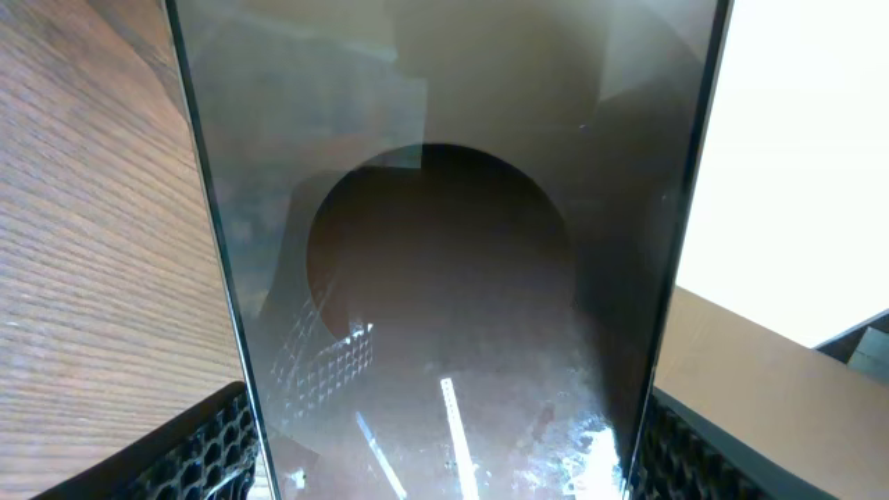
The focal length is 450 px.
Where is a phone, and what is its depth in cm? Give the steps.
Pixel: (449, 143)
Edges: (218, 249), (679, 249)
Size in the image = 679 − 218 = 461 px
Physical size ≈ 7.5 cm
Distance = focal length × physical size / size in the image = 450 × 7.5 / 461 = 7.3 cm
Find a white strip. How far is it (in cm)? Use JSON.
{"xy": [461, 449], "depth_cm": 8.9}
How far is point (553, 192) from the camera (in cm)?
6.9
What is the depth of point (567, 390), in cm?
8.3
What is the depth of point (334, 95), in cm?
6.5
